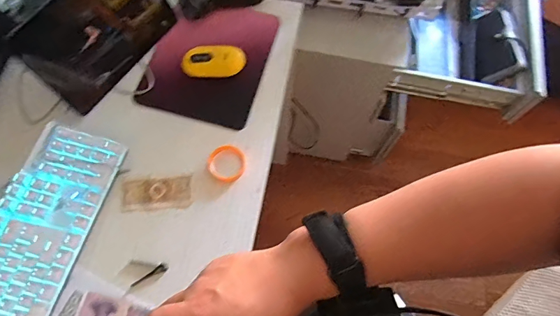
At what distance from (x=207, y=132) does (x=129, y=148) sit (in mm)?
122

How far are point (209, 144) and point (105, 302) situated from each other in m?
0.264

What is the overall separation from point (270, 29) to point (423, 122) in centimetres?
80.1

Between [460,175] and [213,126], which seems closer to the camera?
[460,175]

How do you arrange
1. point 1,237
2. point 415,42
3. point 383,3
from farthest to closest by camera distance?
1. point 415,42
2. point 383,3
3. point 1,237

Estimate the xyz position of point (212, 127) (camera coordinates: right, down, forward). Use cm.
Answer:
(-10.7, -4.8, 65.1)

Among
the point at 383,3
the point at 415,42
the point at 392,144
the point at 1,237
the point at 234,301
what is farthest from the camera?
the point at 392,144

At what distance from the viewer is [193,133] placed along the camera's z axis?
0.646m

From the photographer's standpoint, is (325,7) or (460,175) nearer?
(460,175)

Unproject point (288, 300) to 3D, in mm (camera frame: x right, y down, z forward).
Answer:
(7, 108, 308)

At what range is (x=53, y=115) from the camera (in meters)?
0.637

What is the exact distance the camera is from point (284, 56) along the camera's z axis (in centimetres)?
71.3

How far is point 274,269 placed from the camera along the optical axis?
313 mm

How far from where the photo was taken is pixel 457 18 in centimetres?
105.9

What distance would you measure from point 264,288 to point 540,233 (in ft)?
0.650

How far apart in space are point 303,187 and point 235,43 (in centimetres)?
77.6

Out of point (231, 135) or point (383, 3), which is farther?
point (383, 3)

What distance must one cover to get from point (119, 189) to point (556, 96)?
56.87 inches

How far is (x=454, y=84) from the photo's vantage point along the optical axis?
957mm

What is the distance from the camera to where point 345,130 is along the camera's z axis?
4.470 ft

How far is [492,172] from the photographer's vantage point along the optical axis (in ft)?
0.964

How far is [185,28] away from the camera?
2.337 feet

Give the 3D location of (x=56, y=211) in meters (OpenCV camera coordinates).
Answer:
(-0.315, 0.075, 0.576)
